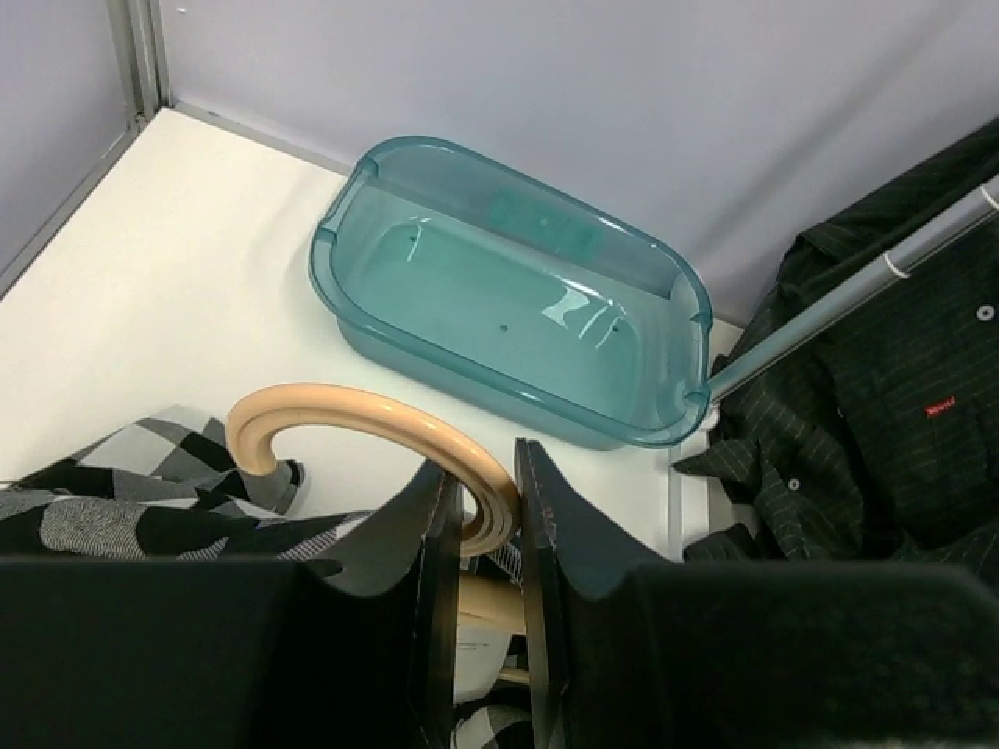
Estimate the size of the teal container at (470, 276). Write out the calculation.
True span ≈ 36.4 cm
Opposite edges: (328, 213), (706, 381)
Apparent span = √((706 - 328)² + (381 - 213)²) = 414 px
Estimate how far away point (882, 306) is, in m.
0.556
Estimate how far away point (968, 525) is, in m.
0.439
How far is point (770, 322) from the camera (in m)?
0.618
